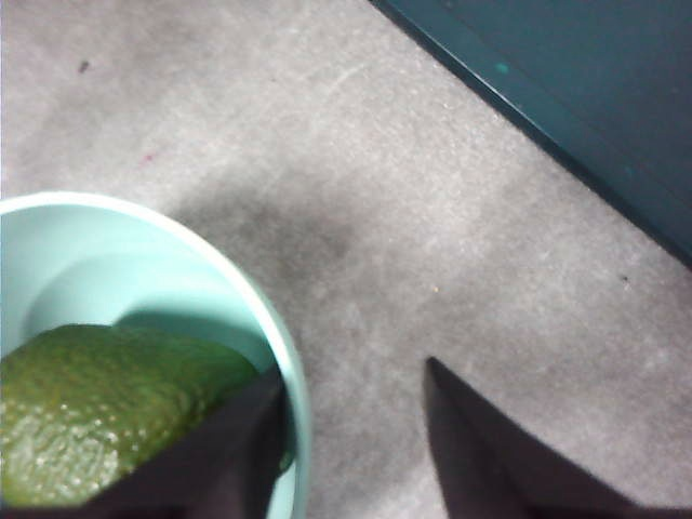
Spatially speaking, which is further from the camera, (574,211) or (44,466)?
(574,211)

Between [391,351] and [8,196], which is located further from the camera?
[8,196]

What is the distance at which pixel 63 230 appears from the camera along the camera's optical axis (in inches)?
5.02

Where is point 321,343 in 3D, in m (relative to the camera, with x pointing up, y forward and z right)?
(-0.028, 0.161, -0.011)

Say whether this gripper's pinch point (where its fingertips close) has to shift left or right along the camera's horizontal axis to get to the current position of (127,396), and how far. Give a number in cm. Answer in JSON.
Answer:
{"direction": "left", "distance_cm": 5.4}

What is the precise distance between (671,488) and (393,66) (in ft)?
0.512

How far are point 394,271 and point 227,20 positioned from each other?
10.6 centimetres

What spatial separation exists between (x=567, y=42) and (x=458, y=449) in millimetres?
127

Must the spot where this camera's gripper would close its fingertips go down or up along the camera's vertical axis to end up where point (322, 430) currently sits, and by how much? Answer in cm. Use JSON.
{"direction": "down", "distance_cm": 2.7}

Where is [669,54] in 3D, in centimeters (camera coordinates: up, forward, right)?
(6.1, 14.7, 9.5)

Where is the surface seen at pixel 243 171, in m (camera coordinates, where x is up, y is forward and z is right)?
(0.030, 0.167, -0.038)

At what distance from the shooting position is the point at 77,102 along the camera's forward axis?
0.582 ft

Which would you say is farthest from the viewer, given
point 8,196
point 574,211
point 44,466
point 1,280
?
point 8,196

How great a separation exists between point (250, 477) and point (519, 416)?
0.305 feet

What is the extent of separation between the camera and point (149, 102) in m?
0.174

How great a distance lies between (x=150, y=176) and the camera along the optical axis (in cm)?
17.2

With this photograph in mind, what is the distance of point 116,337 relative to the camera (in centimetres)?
12.9

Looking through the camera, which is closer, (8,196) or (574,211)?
(574,211)

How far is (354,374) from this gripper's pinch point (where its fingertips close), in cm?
3.7

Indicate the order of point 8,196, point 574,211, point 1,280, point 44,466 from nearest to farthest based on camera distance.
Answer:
point 44,466, point 1,280, point 574,211, point 8,196

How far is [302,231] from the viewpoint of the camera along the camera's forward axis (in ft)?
0.537

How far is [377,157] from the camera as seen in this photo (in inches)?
6.35

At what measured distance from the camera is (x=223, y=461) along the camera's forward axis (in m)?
0.078

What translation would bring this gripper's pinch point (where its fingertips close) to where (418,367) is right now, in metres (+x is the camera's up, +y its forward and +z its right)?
(-0.005, 0.033, 0.020)

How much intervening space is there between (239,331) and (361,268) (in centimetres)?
4.3

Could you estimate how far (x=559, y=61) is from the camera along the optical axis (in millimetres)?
151
